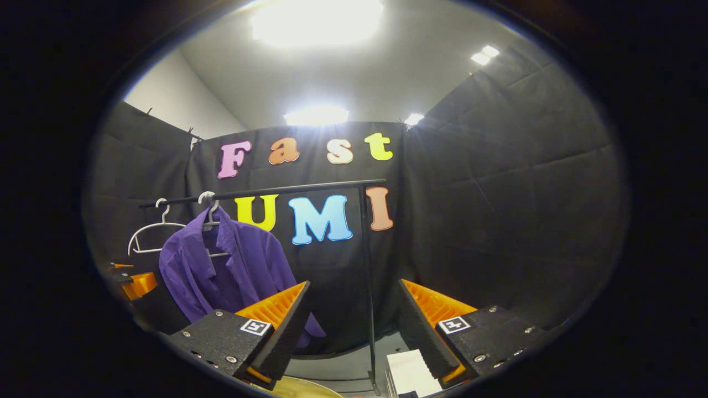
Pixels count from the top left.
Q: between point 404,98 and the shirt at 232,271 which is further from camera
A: Point 404,98.
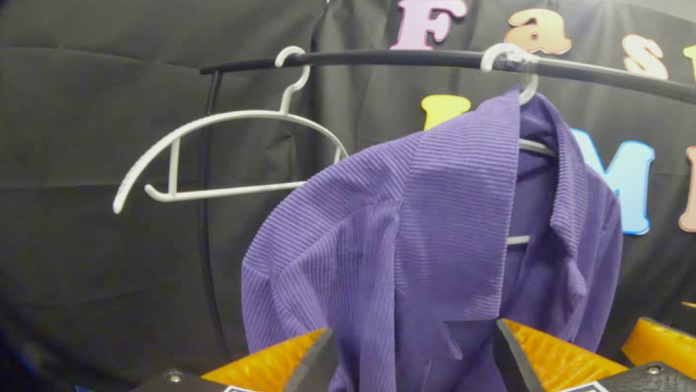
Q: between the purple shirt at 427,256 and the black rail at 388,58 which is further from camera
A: The black rail.
